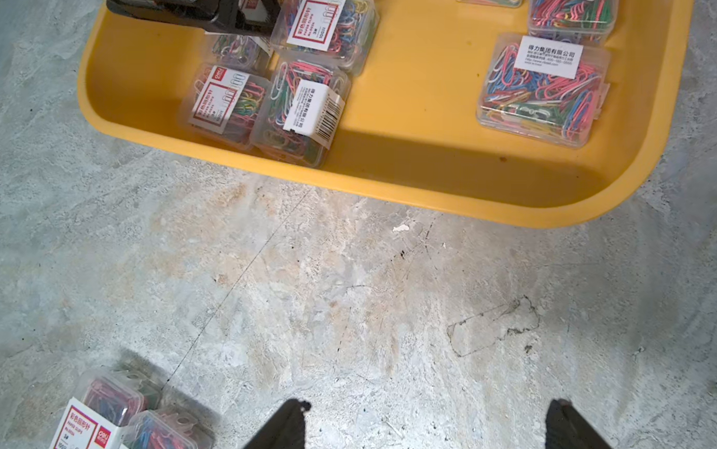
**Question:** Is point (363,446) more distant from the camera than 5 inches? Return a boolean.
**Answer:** True

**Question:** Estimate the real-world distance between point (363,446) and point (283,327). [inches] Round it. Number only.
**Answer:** 4

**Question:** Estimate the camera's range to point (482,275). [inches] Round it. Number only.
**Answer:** 8

